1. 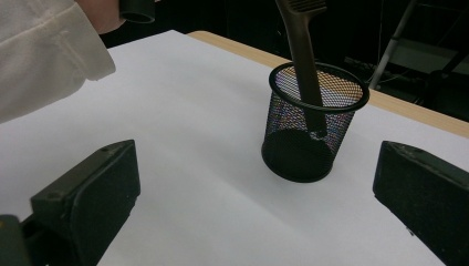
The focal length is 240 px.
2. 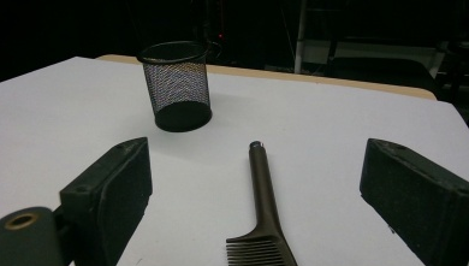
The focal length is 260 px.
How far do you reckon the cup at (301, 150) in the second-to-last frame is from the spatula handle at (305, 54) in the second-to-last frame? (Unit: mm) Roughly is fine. 86 mm.
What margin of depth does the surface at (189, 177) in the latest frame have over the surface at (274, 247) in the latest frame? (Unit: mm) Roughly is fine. 82 mm.
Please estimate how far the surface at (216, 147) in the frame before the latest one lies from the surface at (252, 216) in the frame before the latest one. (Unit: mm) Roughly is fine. 98 mm.
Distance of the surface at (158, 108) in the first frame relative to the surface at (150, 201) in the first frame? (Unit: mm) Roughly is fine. 155 mm.
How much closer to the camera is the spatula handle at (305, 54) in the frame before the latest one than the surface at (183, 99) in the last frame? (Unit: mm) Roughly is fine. 118 mm.
